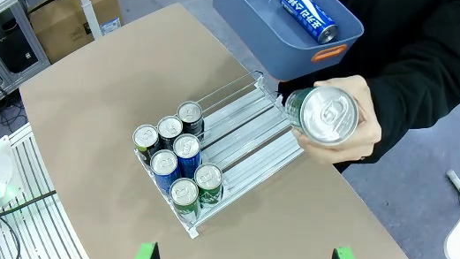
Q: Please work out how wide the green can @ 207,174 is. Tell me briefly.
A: The real width of the green can @ 207,174 is roughly 4.1 cm.
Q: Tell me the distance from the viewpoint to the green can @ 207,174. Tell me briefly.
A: Along the camera's viewing axis, the green can @ 207,174 is 57.7 cm out.
